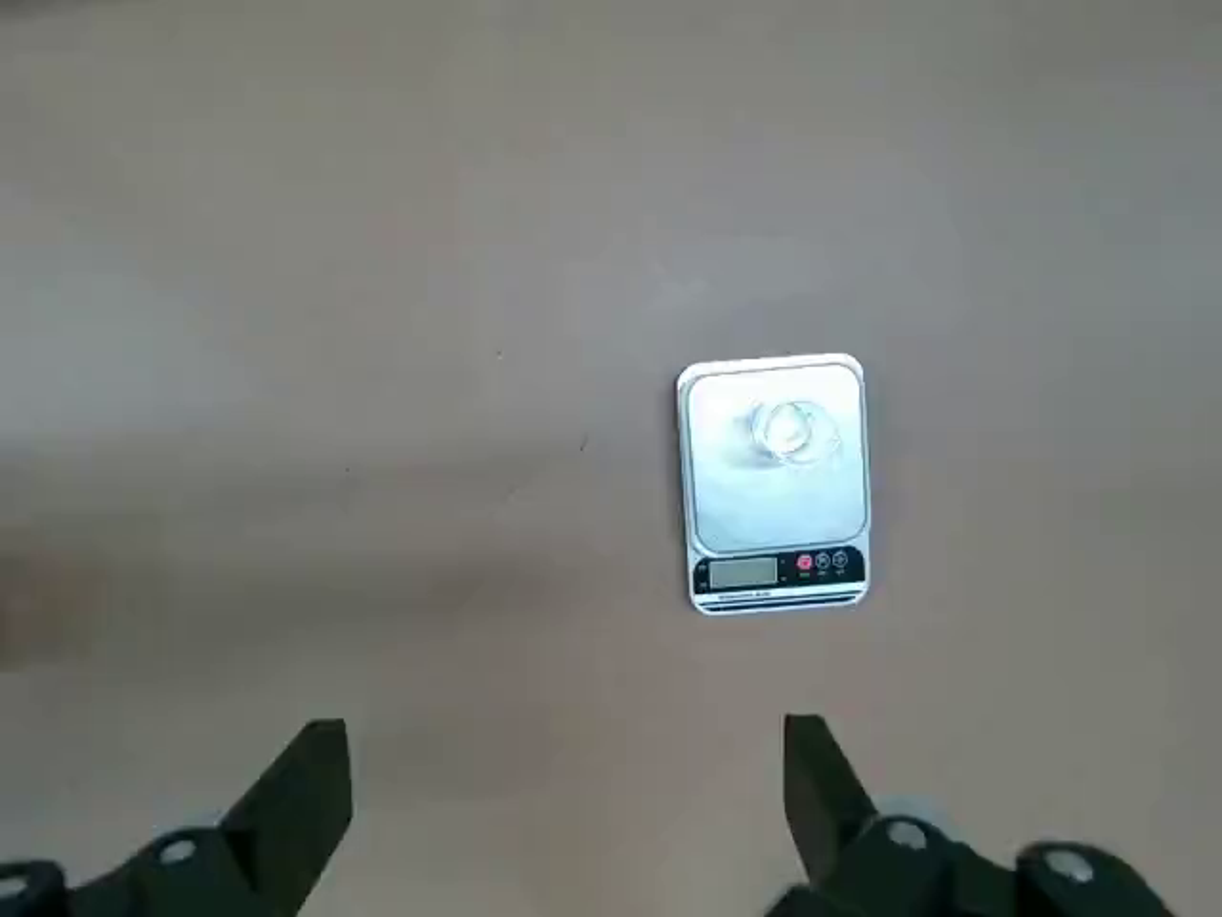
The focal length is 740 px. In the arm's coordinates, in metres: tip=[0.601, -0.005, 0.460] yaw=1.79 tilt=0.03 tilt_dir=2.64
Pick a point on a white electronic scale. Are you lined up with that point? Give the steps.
White electronic scale: at (772, 484)
Where the gripper would land: (595, 475)
Error right in the picture ~ 0.138 m
Error up in the picture ~ -0.005 m
Picture right, in the arm's axes = (cos(yaw), sin(yaw)) = (cos(1.79), sin(1.79)) = (-0.217, 0.976)
Picture up, in the arm's axes = (-sin(yaw), cos(yaw)) = (-0.976, -0.217)
Move = error right * picture right + error up * picture up = 0.138 * (-0.217, 0.976) + (-0.005) * (-0.976, -0.217) = (-0.025, 0.136) m
New position = tip + move = (0.601, -0.005) + (-0.025, 0.136) = (0.576, 0.131) m
Distance to move = sqrt((-0.025)**2 + 0.136**2) = 0.138 m
Lined up (within 0.02 m)? 0.138 >= 0.02, so no
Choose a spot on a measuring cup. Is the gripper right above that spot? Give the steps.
Measuring cup: at (783, 428)
Where the gripper would land: (595, 475)
Error right in the picture ~ 0.145 m
Error up in the picture ~ 0.038 m
Picture right, in the arm's axes = (cos(yaw), sin(yaw)) = (cos(1.79), sin(1.79)) = (-0.217, 0.976)
Picture up, in the arm's axes = (-sin(yaw), cos(yaw)) = (-0.976, -0.217)
Move = error right * picture right + error up * picture up = 0.145 * (-0.217, 0.976) + 0.038 * (-0.976, -0.217) = (-0.069, 0.133) m
New position = tip + move = (0.601, -0.005) + (-0.069, 0.133) = (0.532, 0.128) m
Distance to move = sqrt((-0.069)**2 + 0.133**2) = 0.150 m
Lined up (within 0.02 m)? 0.150 >= 0.02, so no
